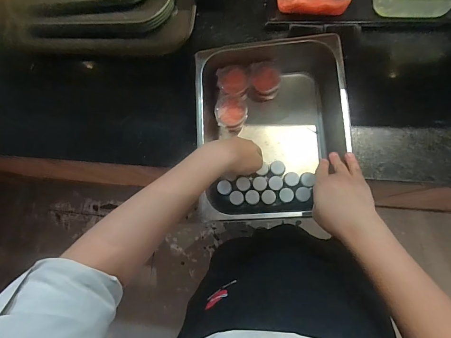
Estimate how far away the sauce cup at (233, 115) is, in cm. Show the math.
Opposite edges: (232, 96), (232, 135)
True span: about 7.7 cm
Span in the image = 135 - 96 = 39 px
Focal length: about 300 px
Distance = focal length * true span / span in the image = 300 * 7.7 / 39 = 59.2 cm
